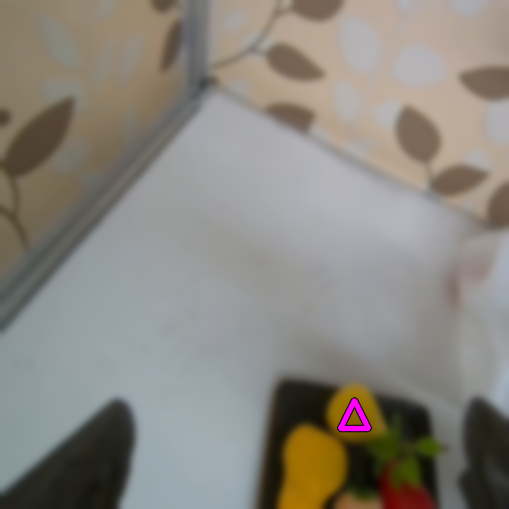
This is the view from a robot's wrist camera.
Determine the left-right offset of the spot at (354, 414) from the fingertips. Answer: It comes to 6.0 centimeters to the right.
